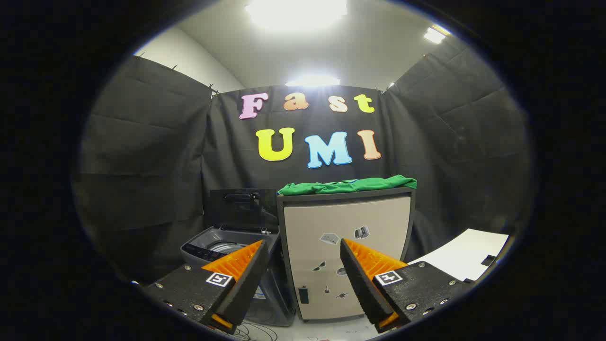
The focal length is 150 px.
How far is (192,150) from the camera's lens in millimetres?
933

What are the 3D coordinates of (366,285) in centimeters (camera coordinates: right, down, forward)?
(3.6, 7.5, 6.5)

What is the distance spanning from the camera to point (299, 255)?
1.279 feet

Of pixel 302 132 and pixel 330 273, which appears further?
pixel 302 132

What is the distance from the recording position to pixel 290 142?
48.06 inches

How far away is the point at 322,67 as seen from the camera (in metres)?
2.089

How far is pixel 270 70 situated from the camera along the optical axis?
2.116 metres

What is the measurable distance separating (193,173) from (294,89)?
1238mm

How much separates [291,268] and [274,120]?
1240mm

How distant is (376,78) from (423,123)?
2.339 metres

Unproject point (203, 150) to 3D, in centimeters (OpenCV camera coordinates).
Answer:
(-82.0, -24.1, 102.2)

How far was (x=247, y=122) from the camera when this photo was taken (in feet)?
3.893

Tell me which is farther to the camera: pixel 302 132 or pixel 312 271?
pixel 302 132

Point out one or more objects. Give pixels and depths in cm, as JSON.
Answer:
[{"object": "cabinet", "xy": [348, 222], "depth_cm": 37.5}, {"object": "green clothes", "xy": [348, 185], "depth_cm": 39.2}, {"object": "open-lidded washing machine", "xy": [227, 241], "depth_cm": 62.8}]

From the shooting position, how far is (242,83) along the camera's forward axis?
2.333 meters

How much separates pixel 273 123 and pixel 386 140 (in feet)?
3.263

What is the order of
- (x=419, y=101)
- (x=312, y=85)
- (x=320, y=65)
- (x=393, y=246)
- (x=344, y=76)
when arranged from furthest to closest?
1. (x=344, y=76)
2. (x=320, y=65)
3. (x=312, y=85)
4. (x=419, y=101)
5. (x=393, y=246)

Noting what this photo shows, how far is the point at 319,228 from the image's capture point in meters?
0.381
